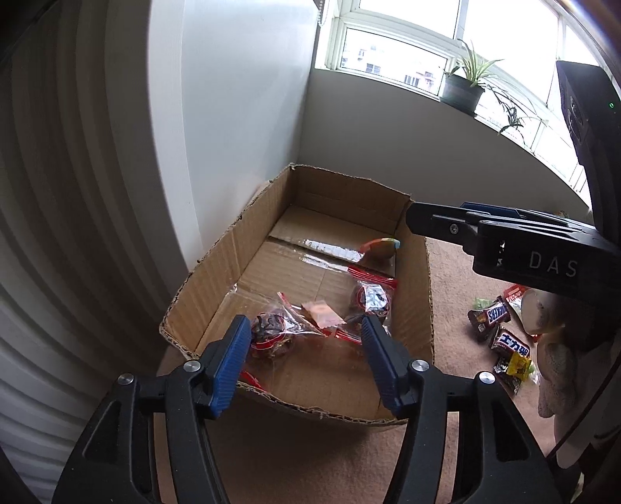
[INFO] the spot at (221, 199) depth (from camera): 10.0in
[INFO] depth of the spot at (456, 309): 9.5in
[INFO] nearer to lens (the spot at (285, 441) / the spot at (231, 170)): the spot at (285, 441)
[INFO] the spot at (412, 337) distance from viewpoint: 6.6in
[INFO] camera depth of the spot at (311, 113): 26.0in
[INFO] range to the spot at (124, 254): 7.8in
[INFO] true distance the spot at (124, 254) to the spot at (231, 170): 6.2in
